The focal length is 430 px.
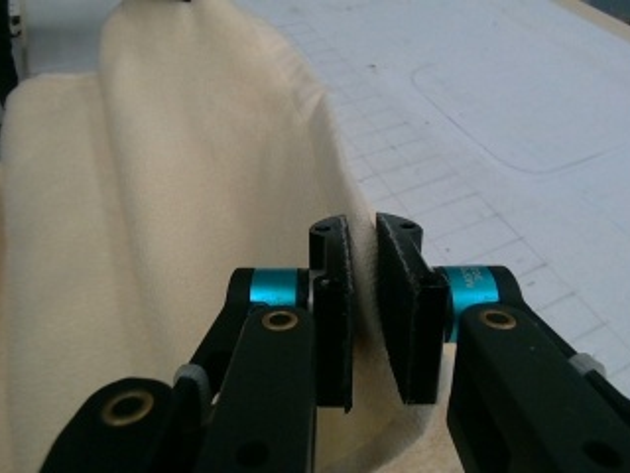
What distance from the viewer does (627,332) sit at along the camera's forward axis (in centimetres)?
20.1

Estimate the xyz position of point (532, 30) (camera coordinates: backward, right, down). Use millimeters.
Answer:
(-409, 210, -199)

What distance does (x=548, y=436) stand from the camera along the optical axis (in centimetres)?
4.7

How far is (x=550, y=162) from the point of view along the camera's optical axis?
28.1cm

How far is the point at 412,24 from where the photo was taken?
0.411 m

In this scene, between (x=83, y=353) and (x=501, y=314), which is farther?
(x=83, y=353)

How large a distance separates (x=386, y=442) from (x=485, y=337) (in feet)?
0.143

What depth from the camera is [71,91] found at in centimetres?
32.5

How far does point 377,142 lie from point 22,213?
0.723 ft

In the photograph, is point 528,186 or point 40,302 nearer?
point 40,302

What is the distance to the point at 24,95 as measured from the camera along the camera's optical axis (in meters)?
0.319

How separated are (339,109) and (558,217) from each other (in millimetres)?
163

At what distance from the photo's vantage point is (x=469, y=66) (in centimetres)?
36.0

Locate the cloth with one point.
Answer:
(144, 198)

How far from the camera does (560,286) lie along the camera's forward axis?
0.711 ft

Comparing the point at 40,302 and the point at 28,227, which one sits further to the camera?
the point at 28,227

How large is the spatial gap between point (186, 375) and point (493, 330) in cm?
4.8

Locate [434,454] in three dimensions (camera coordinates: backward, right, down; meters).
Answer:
(-0.165, 0.046, 0.084)
